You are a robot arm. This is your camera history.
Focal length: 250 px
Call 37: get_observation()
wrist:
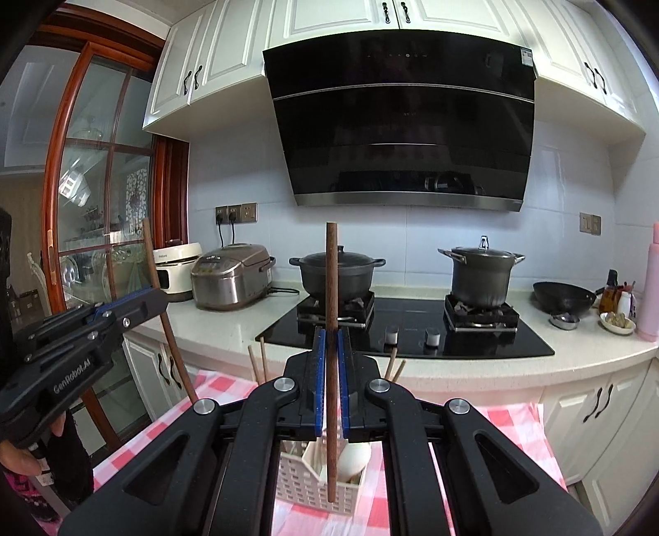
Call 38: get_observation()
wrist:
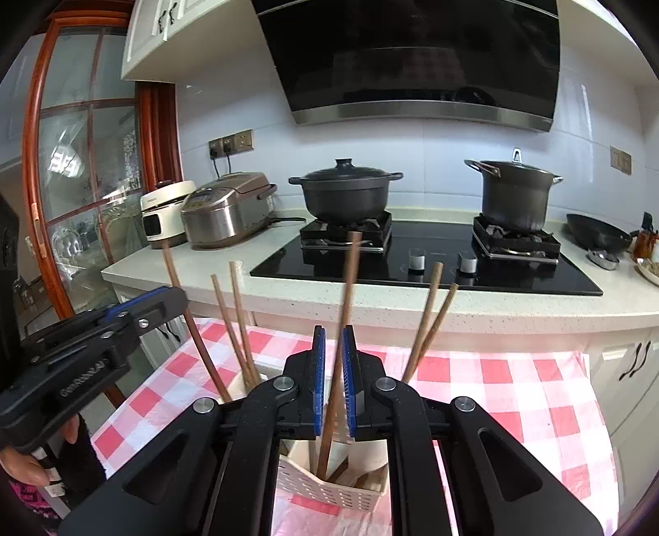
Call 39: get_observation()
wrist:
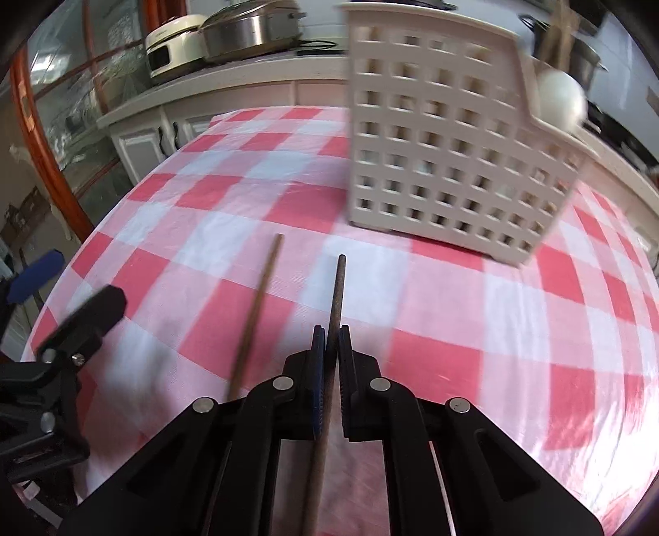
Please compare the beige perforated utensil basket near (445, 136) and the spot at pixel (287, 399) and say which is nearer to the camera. the spot at pixel (287, 399)
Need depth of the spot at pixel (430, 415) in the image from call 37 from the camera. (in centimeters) 6.9 centimetres
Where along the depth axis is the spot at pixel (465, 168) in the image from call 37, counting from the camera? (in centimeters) 74.8 centimetres
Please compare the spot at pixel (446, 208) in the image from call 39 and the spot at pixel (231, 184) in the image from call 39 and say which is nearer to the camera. the spot at pixel (446, 208) in the image from call 39
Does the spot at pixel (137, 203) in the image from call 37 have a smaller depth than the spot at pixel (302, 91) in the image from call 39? no
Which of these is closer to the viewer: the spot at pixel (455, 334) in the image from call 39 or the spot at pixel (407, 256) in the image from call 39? the spot at pixel (455, 334) in the image from call 39
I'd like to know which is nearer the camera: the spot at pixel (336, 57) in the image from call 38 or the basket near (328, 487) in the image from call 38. the basket near (328, 487) in the image from call 38
